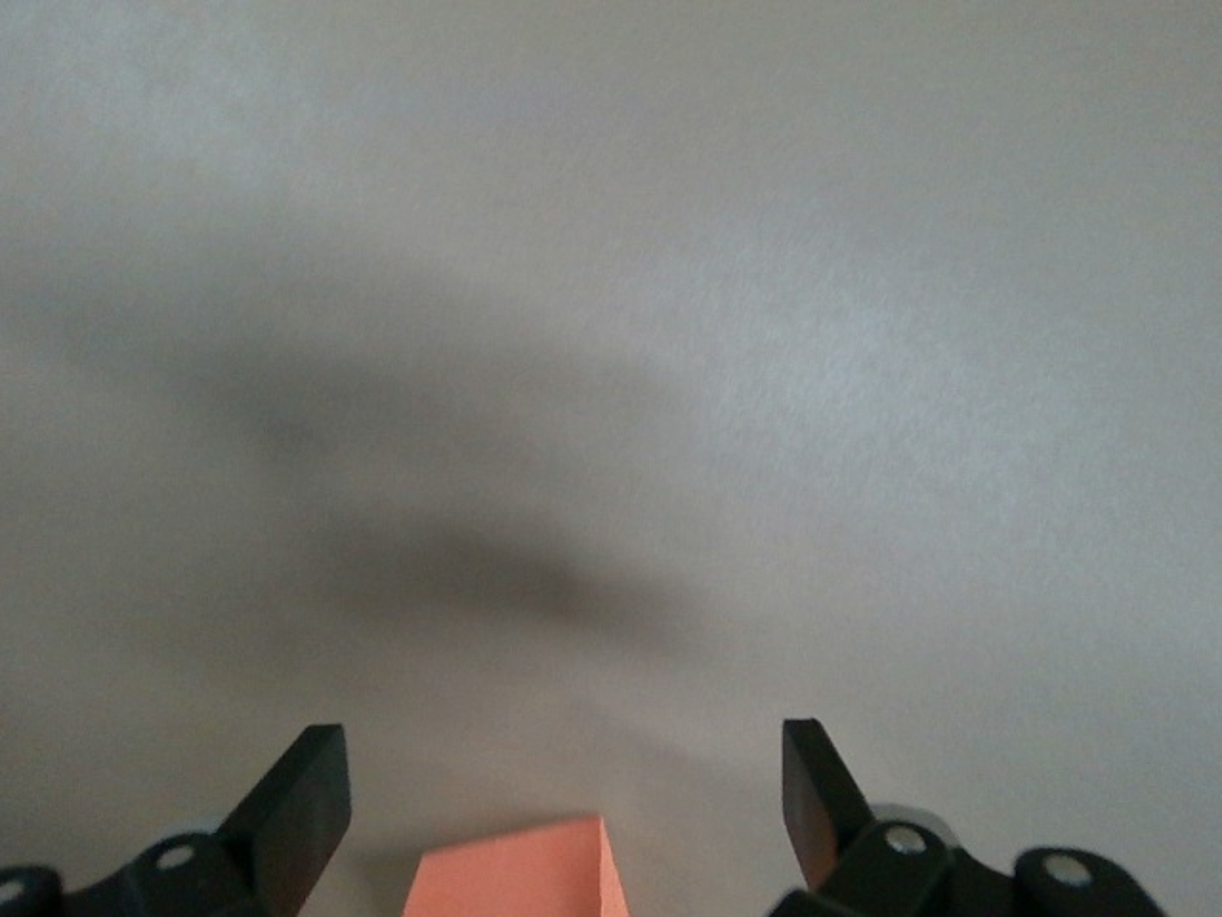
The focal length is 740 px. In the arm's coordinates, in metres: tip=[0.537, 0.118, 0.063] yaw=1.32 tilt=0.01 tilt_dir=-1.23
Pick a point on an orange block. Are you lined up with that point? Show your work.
Orange block: pixel (554, 870)
Spot straight below the gripper: (580, 626)
Error right in the picture ≈ -0.008 m
Error up in the picture ≈ -0.070 m
Picture right, in the arm's axes = (cos(yaw), sin(yaw)) = (cos(1.32), sin(1.32)) = (0.248, 0.969)
Picture up, in the arm's axes = (-sin(yaw), cos(yaw)) = (-0.969, 0.248)
Move = error right × picture right + error up × picture up = -0.008 × (0.248, 0.969) + (-0.070) × (-0.969, 0.248) = (0.066, -0.025) m
Goal = tip + move = (0.537, 0.118) + (0.066, -0.025) = (0.603, 0.093) m
Distance to move = √(0.066² + (-0.025)²) = 0.071 m
Lined up (within 0.02 m)? 0.071 ≥ 0.02, so no
